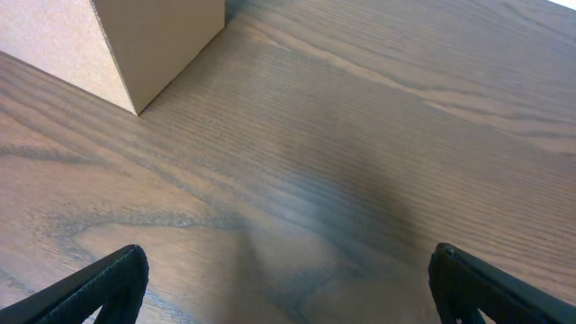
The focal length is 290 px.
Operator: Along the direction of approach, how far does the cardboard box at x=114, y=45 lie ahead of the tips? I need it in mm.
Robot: 113 mm
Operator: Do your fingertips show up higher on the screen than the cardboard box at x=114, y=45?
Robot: no
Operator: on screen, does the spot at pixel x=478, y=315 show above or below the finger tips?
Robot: below
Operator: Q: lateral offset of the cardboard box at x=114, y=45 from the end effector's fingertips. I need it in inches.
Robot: left 4.0 in
